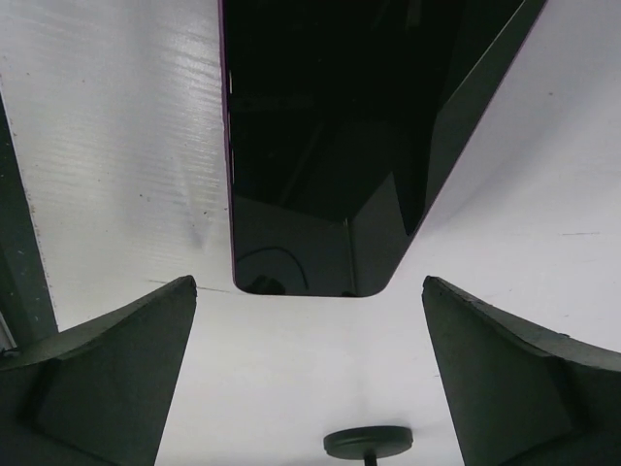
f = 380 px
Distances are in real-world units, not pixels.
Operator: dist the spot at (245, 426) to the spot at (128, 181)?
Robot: 361 mm
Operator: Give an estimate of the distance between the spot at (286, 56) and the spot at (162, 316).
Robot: 83 mm
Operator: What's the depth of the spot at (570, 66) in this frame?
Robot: 106 mm
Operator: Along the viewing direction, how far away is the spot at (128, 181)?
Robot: 131 mm
